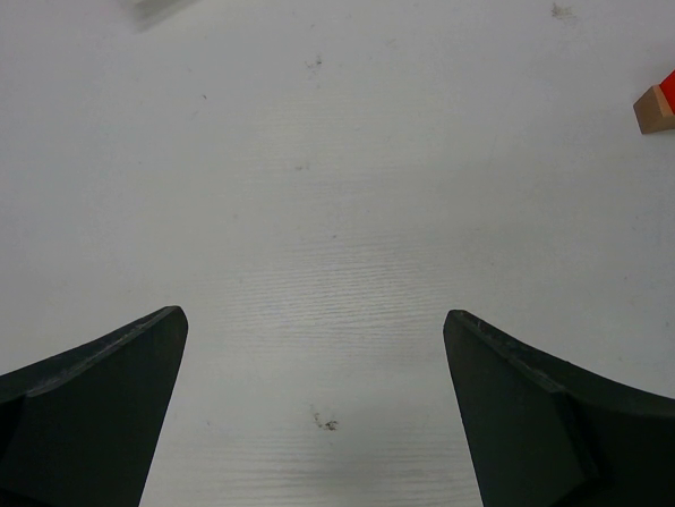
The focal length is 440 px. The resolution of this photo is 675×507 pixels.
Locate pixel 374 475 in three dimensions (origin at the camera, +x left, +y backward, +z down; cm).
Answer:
(-2.4, -28.3, 14.5)

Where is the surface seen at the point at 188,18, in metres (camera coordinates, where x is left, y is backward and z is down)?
(0.126, -0.376, -0.198)

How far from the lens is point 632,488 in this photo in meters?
0.060

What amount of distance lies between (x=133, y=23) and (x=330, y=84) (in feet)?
0.603

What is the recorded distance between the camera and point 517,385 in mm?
93

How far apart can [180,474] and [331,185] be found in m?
0.228

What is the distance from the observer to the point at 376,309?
1.009 feet

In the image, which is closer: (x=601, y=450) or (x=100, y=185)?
(x=601, y=450)

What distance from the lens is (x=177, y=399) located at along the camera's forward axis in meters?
0.303

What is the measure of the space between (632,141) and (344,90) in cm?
21.4

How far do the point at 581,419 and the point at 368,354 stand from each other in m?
0.236

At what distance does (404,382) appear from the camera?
0.967 ft

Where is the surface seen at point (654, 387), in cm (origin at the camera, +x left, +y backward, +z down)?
(-20.5, -28.3, 8.6)

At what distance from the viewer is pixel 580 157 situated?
12.68 inches

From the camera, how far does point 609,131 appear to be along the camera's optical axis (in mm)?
325

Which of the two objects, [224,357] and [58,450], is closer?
[58,450]

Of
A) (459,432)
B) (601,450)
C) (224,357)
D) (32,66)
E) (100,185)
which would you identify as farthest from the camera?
(32,66)

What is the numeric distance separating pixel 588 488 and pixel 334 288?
0.249m

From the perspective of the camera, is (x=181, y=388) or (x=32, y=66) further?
(x=32, y=66)

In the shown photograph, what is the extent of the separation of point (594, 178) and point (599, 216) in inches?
1.10

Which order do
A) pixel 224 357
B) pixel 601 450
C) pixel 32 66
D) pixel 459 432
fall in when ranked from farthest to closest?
1. pixel 32 66
2. pixel 224 357
3. pixel 459 432
4. pixel 601 450

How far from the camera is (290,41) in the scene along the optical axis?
36.3 cm

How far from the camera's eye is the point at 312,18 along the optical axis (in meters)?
0.366
